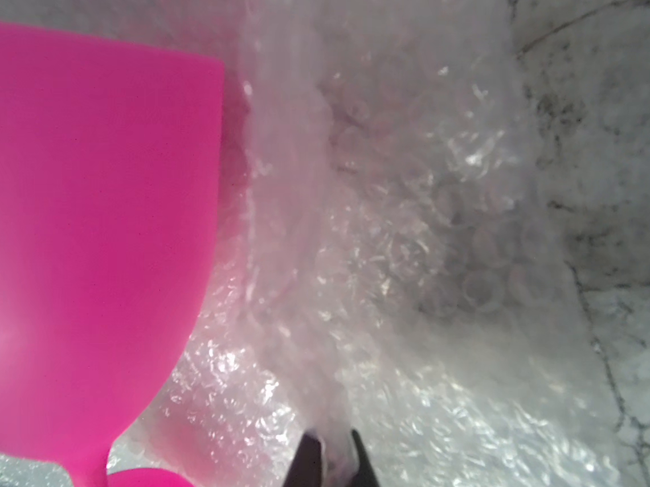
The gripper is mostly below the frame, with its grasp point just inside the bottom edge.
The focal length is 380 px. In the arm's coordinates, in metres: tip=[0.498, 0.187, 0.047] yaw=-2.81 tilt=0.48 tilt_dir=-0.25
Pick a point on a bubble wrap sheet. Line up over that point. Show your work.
Bubble wrap sheet: pixel (392, 314)
Spot straight below the gripper: (372, 387)
Gap right in the picture ≈ 0.005 m
Gap up in the picture ≈ 0.025 m
Picture right, in the arm's axes = (cos(yaw), sin(yaw)) = (cos(-2.81), sin(-2.81)) = (-0.946, -0.326)
Picture up, in the arm's axes = (-sin(yaw), cos(yaw)) = (0.326, -0.946)
Move = gap right · picture right + gap up · picture up = 0.005 · (-0.946, -0.326) + 0.025 · (0.326, -0.946) = (0.003, -0.025) m
New position = tip + move = (0.498, 0.187) + (0.003, -0.025) = (0.501, 0.162) m
Length of the move = √(0.003² + (-0.025)²) = 0.025 m
Lined up before moving (within 0.02 m)? 0.025 ≥ 0.02, so no
